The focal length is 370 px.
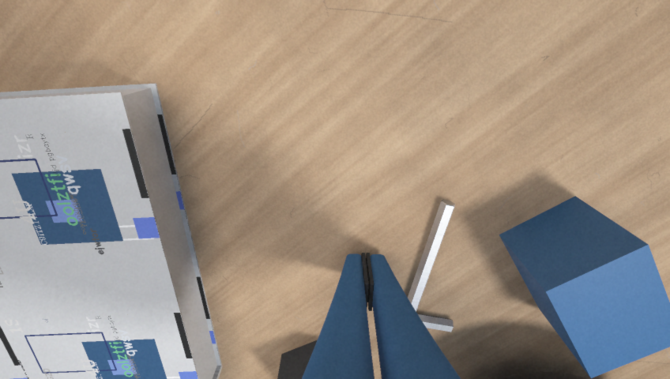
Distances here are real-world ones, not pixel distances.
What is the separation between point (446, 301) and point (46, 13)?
198 mm

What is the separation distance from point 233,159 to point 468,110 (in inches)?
3.71

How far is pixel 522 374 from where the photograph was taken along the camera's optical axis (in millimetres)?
175

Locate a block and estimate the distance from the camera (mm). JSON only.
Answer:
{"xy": [592, 284], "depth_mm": 125}

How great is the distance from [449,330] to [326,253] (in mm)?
71

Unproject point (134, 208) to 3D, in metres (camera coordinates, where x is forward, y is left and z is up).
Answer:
(0.130, 0.071, -0.007)

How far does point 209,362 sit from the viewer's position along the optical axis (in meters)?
0.18

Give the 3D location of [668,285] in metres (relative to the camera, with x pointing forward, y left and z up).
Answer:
(0.172, -0.156, -0.045)

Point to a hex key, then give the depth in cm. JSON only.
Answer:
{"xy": [428, 264], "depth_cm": 16.2}

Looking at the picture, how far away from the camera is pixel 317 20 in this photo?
0.13 metres

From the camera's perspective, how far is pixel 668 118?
14.2 centimetres

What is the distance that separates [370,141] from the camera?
0.15m

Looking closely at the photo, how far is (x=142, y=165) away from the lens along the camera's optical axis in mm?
129

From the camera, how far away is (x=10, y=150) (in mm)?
122

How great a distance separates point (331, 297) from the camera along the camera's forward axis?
17.5 centimetres

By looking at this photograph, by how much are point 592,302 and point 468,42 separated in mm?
101
